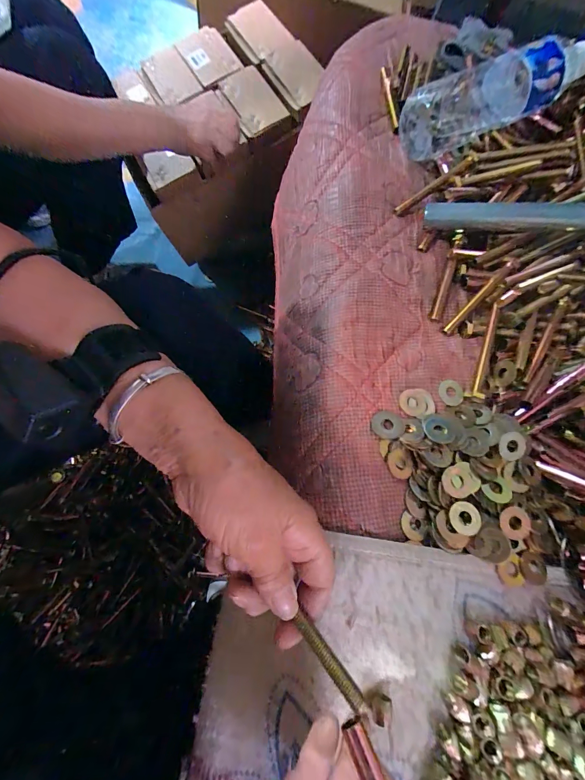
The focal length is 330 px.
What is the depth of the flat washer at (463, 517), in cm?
25.2
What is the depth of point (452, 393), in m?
0.298
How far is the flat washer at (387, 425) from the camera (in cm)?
27.3
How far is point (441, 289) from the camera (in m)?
0.323
